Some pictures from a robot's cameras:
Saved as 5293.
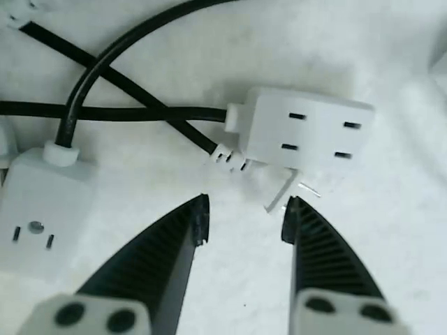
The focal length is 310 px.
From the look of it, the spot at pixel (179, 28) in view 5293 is 13 cm from the camera.
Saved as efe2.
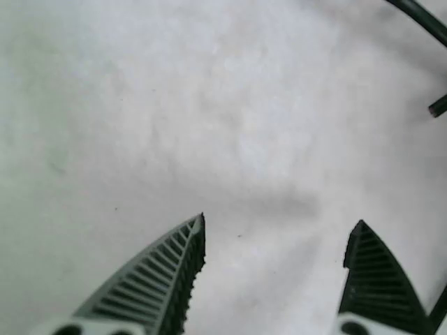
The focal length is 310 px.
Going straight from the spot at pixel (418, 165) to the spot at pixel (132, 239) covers 12 cm.
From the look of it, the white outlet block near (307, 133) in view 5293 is 13 cm from the camera.
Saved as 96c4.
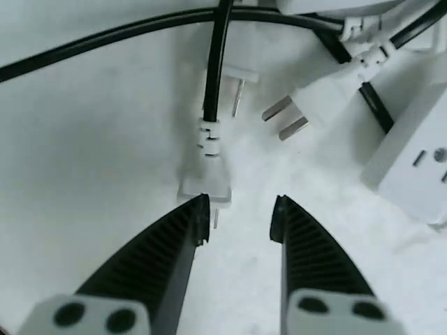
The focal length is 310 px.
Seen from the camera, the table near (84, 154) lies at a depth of 14 cm.
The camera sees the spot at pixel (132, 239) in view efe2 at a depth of 14 cm.
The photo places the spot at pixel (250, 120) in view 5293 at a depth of 13 cm.
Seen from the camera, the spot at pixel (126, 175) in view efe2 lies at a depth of 14 cm.
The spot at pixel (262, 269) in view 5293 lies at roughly 16 cm from the camera.
